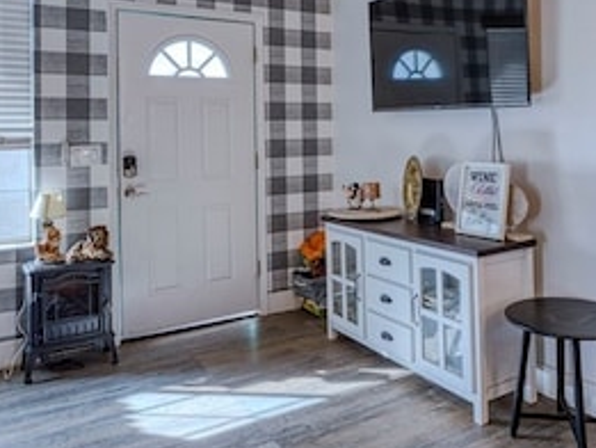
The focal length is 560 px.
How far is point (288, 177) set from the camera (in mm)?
4068

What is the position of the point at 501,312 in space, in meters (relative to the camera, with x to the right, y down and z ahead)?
(0.92, 0.37, 2.53)

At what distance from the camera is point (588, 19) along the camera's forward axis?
87.4 inches

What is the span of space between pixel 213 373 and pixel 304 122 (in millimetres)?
1827

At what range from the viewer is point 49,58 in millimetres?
3197

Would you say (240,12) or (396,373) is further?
(240,12)

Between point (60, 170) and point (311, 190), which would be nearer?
point (60, 170)

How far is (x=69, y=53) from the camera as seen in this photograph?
10.6 feet

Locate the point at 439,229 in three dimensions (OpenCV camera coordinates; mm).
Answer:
(759, 10, 2937)

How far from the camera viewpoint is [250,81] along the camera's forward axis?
3802 millimetres

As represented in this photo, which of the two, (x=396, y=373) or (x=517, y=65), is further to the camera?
(x=396, y=373)

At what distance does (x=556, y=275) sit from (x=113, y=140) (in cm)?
259

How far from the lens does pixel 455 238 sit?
267 centimetres

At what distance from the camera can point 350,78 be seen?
3.92m

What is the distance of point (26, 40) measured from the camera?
10.3 ft

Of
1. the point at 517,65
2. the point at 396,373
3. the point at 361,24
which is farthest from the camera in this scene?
the point at 361,24

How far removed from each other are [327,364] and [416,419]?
71 centimetres

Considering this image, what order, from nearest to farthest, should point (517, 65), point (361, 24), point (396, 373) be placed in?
point (517, 65) < point (396, 373) < point (361, 24)

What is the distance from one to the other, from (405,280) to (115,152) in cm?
190

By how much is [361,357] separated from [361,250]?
0.60m

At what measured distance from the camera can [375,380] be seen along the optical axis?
9.78 ft

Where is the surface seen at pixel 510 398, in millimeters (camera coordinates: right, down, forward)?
(1012, 790, 2730)

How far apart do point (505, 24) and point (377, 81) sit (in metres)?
1.05
